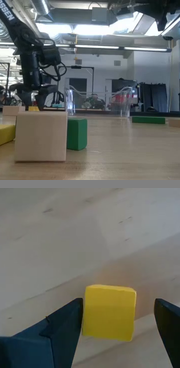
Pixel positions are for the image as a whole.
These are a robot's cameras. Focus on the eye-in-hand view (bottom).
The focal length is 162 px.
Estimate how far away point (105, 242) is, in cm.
13.1
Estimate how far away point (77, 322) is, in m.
0.09
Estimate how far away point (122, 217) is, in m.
0.13
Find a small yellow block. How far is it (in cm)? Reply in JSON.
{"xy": [109, 311], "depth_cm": 10.1}
